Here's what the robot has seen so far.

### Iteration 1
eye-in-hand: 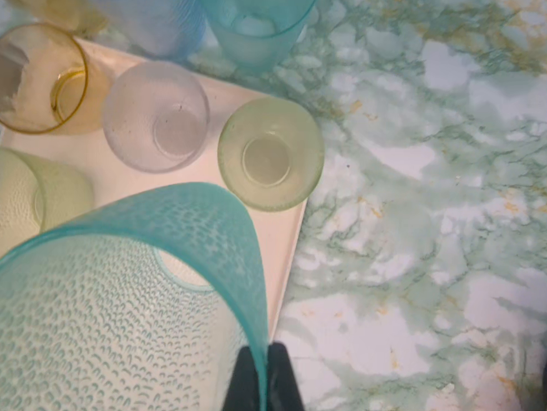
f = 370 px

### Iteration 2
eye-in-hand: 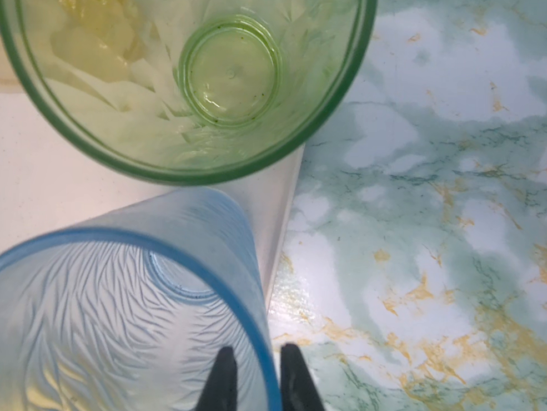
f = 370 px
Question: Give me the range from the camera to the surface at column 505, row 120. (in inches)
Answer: 8.9 in

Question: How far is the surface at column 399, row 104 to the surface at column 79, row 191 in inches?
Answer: 7.7 in

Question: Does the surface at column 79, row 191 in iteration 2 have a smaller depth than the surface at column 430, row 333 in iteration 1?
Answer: yes

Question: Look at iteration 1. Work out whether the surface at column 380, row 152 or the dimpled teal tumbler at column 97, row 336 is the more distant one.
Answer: the surface at column 380, row 152

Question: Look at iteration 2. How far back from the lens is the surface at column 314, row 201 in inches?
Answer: 9.0 in

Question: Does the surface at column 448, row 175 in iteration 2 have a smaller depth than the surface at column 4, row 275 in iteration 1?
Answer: no

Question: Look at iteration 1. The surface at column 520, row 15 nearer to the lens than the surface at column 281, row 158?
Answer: no

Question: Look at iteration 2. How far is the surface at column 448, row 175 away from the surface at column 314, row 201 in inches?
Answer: 3.2 in

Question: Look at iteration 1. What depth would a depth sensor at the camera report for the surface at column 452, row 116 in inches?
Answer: 13.5 in

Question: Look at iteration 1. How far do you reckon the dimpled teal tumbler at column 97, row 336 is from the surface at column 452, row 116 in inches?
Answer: 12.8 in

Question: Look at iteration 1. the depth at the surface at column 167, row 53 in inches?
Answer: 11.6 in

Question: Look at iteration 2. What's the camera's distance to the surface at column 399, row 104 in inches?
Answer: 8.7 in

